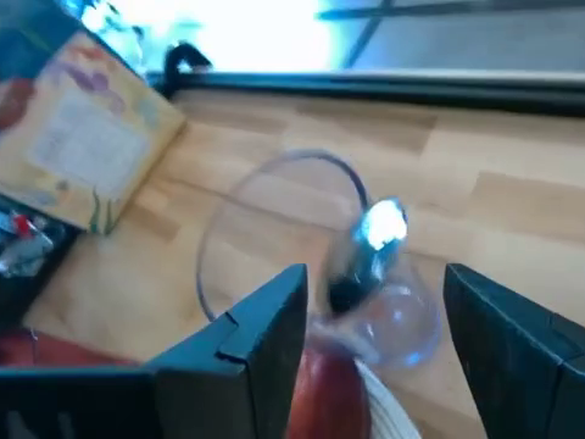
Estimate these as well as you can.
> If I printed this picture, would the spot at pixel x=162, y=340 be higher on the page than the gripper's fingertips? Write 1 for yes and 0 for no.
0
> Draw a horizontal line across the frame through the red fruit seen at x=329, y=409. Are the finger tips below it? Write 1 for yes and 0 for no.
0
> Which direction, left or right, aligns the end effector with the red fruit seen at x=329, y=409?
left
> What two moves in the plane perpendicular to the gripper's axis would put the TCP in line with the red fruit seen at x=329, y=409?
left: 0.9 in; down: 4.8 in
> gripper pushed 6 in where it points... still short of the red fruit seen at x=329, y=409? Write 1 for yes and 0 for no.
0
